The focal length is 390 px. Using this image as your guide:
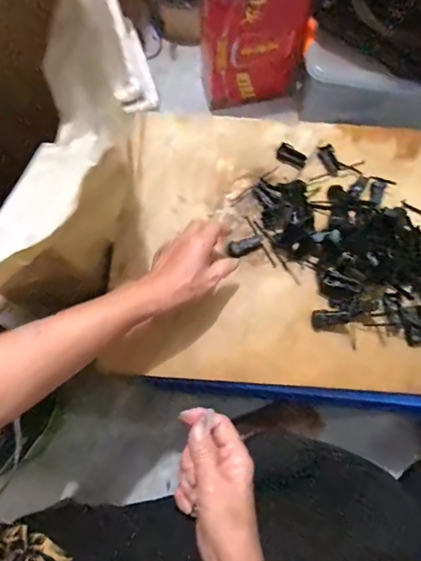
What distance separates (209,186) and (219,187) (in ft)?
0.05

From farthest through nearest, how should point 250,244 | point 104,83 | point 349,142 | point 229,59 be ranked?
point 229,59 → point 104,83 → point 349,142 → point 250,244

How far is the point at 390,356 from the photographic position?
49.1 cm

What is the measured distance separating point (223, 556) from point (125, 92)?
79.5 centimetres

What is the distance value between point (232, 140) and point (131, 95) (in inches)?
13.24

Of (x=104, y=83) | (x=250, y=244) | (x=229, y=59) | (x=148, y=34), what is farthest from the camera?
(x=148, y=34)

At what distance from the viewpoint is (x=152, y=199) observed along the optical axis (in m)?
0.55

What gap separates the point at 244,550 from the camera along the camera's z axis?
304mm

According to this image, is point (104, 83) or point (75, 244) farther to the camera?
point (104, 83)

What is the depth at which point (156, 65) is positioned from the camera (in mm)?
1002

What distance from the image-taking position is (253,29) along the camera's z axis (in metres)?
0.80

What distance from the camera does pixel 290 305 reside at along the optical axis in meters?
0.52

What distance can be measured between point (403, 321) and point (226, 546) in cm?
33.9

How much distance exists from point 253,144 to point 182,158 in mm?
110

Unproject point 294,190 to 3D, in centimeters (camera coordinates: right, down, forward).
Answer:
(11.8, -12.8, 54.4)

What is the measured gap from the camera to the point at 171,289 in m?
0.41

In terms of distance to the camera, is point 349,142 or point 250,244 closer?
point 250,244

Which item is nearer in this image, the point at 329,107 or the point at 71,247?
the point at 71,247

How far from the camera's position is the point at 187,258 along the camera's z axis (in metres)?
0.42

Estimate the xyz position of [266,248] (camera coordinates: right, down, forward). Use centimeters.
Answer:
(7.7, -4.5, 53.1)

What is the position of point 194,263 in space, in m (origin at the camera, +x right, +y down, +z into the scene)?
(-0.018, -0.018, 0.425)

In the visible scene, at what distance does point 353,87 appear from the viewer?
0.76 m

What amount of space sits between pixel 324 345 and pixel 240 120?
361mm
